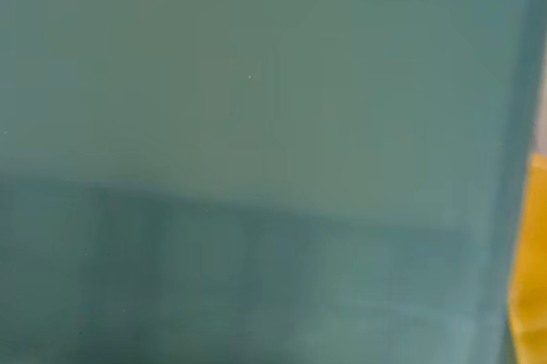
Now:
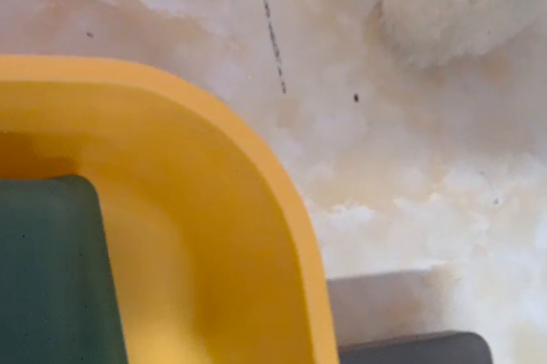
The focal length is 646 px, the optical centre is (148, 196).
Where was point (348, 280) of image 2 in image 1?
out of view
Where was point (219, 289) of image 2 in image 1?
[539, 284]
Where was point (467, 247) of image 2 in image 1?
out of view
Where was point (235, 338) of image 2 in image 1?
out of view
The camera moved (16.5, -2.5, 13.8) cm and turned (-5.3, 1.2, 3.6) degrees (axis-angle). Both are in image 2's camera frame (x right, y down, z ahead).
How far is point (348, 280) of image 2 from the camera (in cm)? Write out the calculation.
Same point in image 1: out of view, so can't triangulate
Estimated depth ≈ 22.0 cm
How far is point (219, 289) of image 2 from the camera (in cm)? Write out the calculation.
Same point in image 1: (539, 284)
Lens distortion: small, but non-square pixels can throw off triangulation
Estimated depth ≈ 18.3 cm
